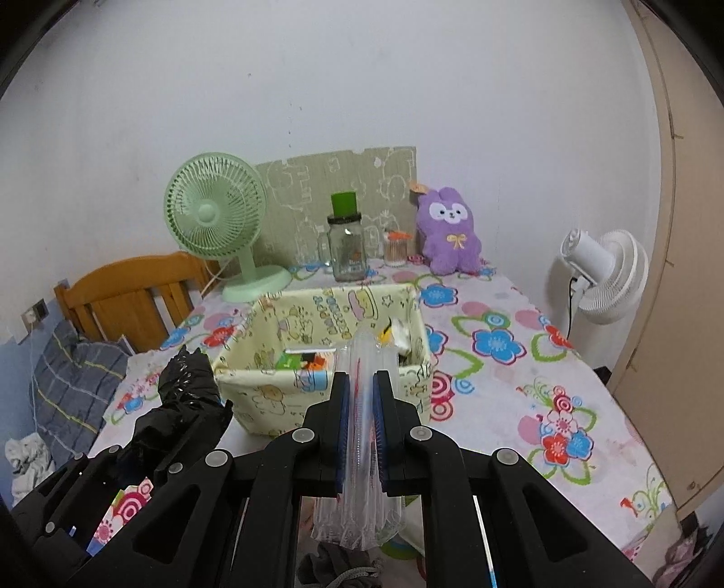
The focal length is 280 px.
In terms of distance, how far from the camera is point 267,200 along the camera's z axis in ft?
2.082

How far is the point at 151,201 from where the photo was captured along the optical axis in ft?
1.953

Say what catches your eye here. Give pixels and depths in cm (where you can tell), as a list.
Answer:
- black roll [186, 398]: 13.1 cm
- white fan [602, 276]
- box [272, 398]: 22.6 cm

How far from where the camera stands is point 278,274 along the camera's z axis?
0.622 m

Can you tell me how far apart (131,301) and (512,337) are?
41.92 inches

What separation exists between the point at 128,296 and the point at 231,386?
33.11 inches

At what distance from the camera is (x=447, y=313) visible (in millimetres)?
443

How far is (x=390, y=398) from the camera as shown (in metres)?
0.097

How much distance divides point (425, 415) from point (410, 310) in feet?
0.385

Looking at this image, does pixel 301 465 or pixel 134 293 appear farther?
pixel 134 293

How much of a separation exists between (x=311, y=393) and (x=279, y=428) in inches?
2.76

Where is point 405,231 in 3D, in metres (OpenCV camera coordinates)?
(0.115, -0.199, 0.683)

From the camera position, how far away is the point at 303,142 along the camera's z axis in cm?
56.8

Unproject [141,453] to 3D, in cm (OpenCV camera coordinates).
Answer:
(-9.3, 6.2, 8.0)

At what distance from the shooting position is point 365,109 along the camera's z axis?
20.89 inches

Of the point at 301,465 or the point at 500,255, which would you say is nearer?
the point at 301,465

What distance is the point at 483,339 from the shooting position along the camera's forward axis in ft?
1.227

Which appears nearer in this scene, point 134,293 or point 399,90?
point 399,90
